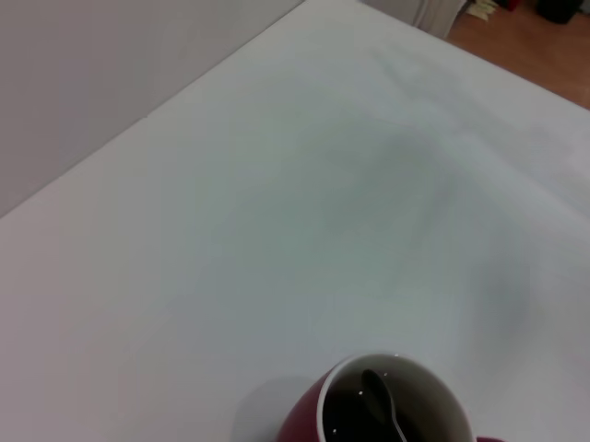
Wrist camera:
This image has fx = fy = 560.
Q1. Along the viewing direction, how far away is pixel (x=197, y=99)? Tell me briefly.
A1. In camera coordinates, pixel (x=197, y=99) has a depth of 52.3 centimetres.

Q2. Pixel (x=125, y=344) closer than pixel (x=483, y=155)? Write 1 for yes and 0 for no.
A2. 1

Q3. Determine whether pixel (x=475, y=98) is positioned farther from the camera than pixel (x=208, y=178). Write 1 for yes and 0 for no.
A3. 1

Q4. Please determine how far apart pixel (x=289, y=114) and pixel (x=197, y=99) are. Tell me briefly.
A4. The distance from pixel (x=289, y=114) to pixel (x=197, y=99) is 8.8 centimetres.

